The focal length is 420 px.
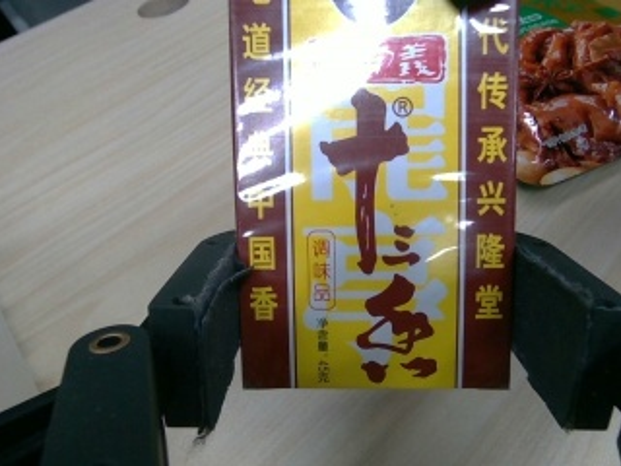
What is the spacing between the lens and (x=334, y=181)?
88 mm

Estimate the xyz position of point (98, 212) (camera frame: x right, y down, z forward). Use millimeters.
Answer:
(-116, -11, 237)

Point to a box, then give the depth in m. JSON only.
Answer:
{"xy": [373, 195], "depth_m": 0.087}

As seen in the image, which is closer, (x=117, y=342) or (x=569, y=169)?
(x=117, y=342)

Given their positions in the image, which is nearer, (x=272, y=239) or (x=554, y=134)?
(x=272, y=239)

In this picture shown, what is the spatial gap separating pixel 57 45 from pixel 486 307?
0.430m

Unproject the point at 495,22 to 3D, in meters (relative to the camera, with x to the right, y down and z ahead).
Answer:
(0.037, -0.042, 0.081)

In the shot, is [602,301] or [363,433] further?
[363,433]

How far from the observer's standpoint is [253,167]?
0.295 feet

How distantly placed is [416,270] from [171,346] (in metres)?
0.049

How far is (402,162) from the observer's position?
0.086 metres

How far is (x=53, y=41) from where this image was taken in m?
0.384

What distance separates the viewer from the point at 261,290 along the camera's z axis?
0.090 m

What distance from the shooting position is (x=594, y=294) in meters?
0.066

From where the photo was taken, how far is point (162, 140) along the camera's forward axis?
26.6 centimetres

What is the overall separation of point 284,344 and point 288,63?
5.9cm

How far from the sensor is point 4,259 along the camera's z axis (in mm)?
229
